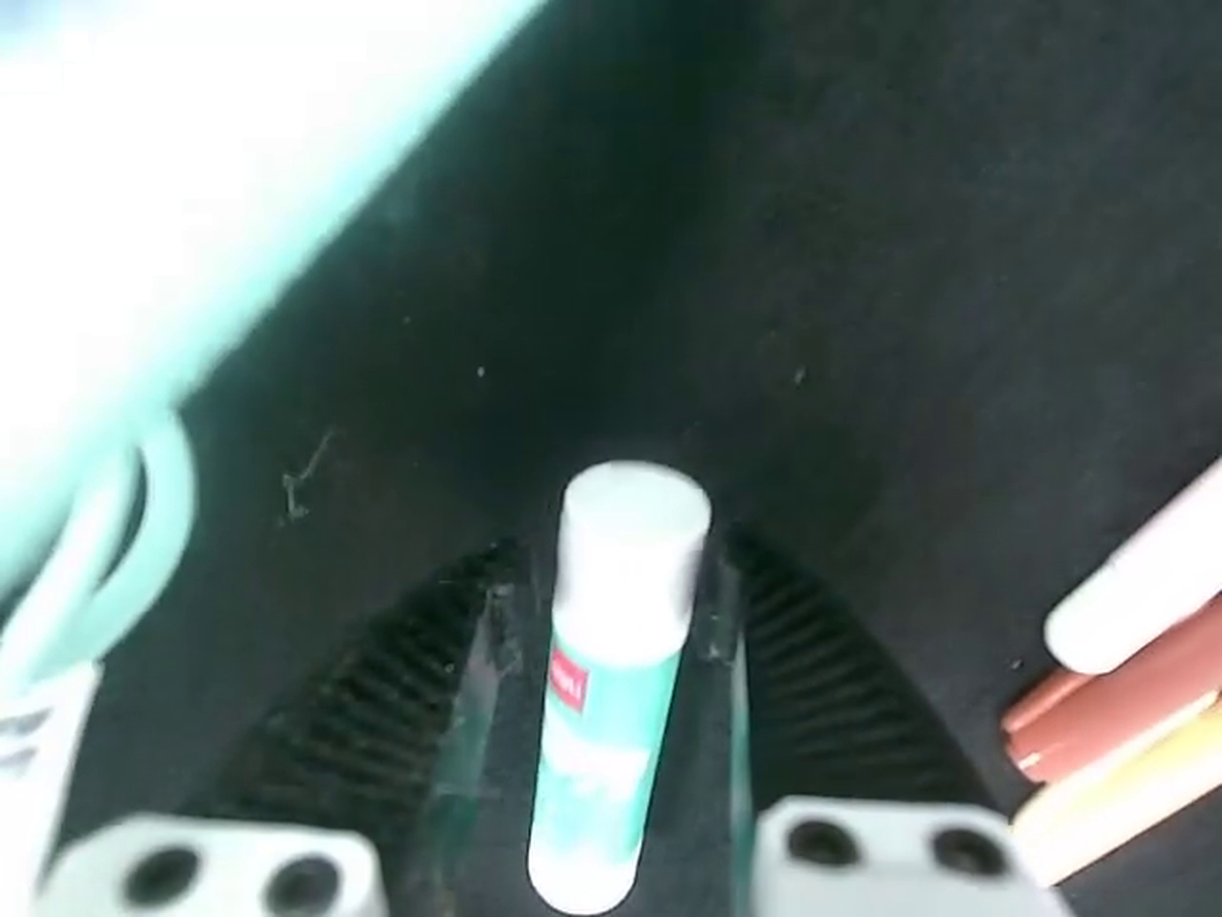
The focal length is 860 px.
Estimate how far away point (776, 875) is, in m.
0.074
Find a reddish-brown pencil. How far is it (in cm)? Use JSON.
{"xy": [1119, 690], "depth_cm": 14.1}
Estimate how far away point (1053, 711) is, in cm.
14.6
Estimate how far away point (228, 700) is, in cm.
16.1
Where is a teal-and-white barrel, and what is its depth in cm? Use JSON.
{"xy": [613, 652], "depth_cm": 11.9}
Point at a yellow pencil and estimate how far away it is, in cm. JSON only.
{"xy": [1127, 784], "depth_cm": 14.8}
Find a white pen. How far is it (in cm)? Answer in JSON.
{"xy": [1146, 574], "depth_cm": 13.1}
